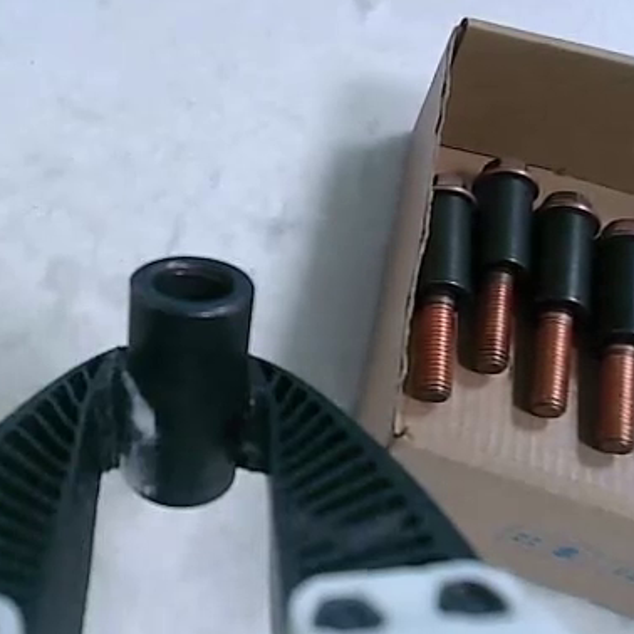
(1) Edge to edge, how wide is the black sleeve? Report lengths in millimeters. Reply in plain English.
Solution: About 20 mm across.
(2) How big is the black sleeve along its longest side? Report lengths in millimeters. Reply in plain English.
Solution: Probably 42 mm.
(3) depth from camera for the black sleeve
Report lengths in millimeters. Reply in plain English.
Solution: Estimated at 117 mm.
